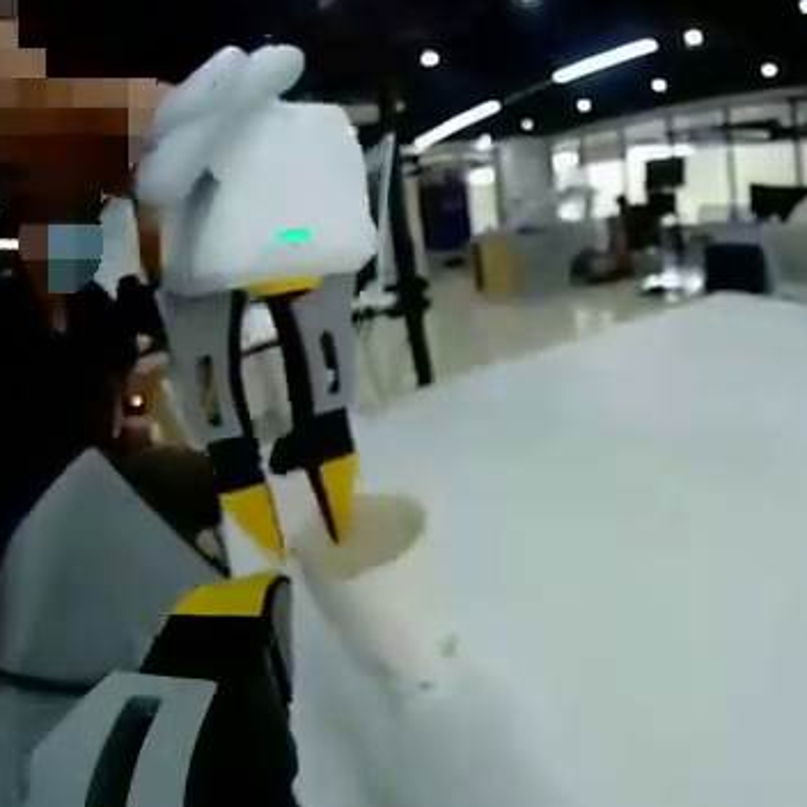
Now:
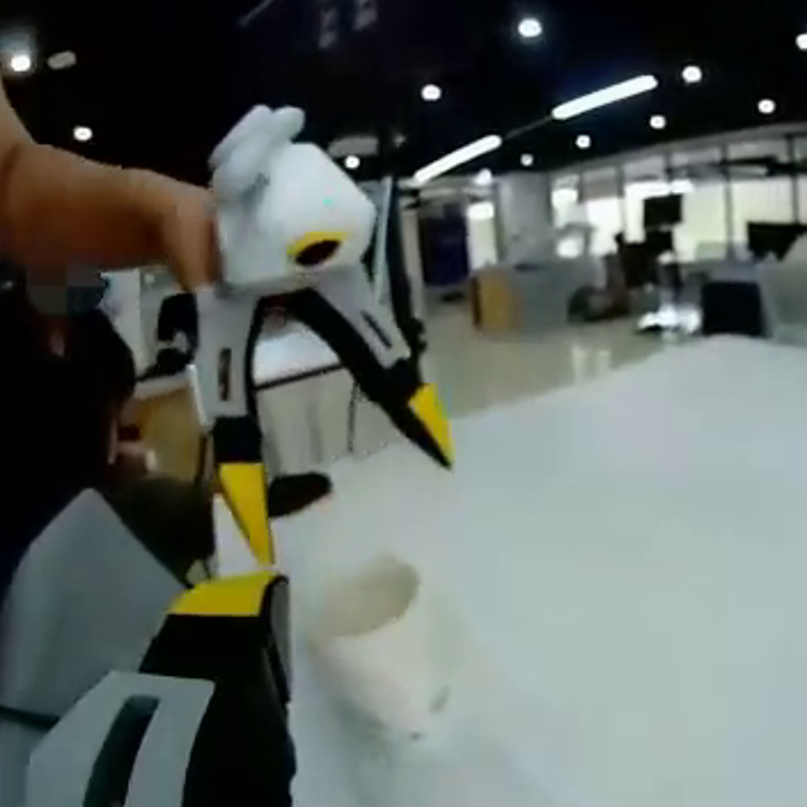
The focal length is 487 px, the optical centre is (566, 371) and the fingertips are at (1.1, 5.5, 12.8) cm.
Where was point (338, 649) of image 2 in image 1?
[347, 592]
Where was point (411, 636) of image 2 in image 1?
[420, 580]
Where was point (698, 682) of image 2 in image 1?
[705, 635]
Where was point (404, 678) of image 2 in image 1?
[413, 624]
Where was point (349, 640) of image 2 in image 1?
[359, 582]
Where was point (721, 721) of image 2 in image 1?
[728, 677]
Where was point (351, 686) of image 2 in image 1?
[360, 629]
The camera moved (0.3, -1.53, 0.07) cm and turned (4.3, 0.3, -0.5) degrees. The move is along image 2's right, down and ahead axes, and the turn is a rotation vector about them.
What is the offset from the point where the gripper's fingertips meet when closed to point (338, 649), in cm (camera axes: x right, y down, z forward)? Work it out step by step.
Match in image 1: (347, 592)
Lens distortion: too large to triangulate
Depth by eye: about 18.4 cm
Right of the camera: about -10.8 cm
Down from the camera: about 13.2 cm
From the fingertips = (right, down, depth) - fingertips = (-10.8, 13.2, 18.4) - (1.1, 5.5, 12.8) = (-11.9, 7.7, 5.6) cm
Between the fingers? no
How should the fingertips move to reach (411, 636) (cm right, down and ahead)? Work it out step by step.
Match in image 1: (420, 580)
Lens distortion: too large to triangulate
Depth by eye: about 20.2 cm
Right of the camera: about -7.5 cm
Down from the camera: about 12.8 cm
From the fingertips = (right, down, depth) - fingertips = (-7.5, 12.8, 20.2) - (1.1, 5.5, 12.8) = (-8.6, 7.3, 7.4) cm
Between the fingers? no
